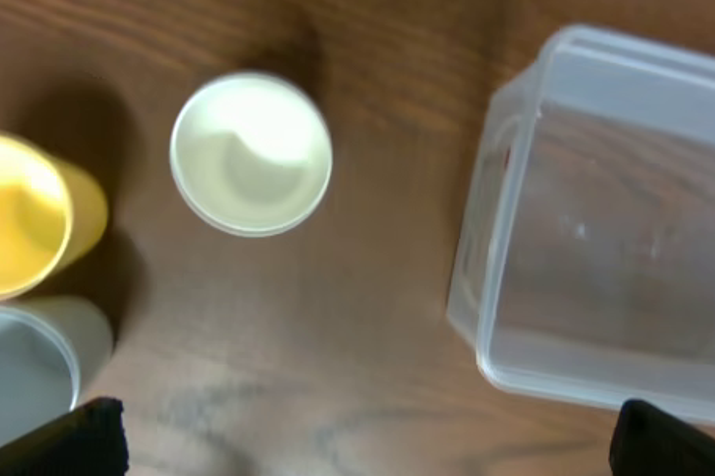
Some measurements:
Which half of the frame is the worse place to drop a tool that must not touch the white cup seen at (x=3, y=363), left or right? left
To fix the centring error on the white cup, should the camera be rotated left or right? left
